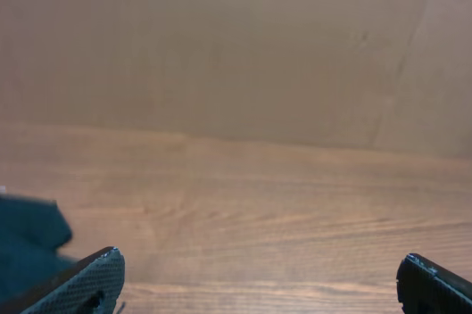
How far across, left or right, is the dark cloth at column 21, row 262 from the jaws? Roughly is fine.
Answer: left 200 millimetres
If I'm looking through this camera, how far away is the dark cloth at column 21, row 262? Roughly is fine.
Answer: ~238 millimetres
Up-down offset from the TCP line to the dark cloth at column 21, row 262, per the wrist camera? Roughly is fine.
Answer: down 108 millimetres
